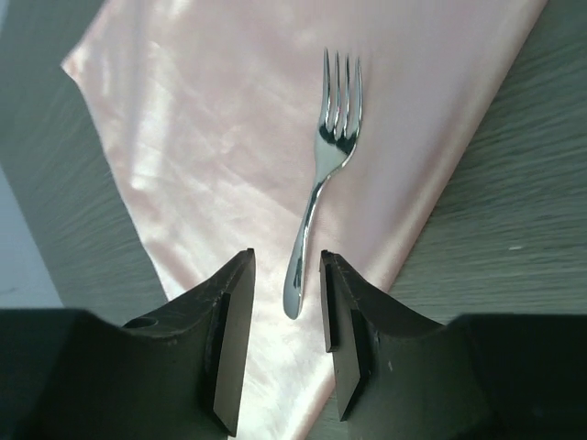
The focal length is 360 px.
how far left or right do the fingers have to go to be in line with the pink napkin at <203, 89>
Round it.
6 cm to the left
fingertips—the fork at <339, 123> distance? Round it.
7 cm
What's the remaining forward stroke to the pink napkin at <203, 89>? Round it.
13 cm
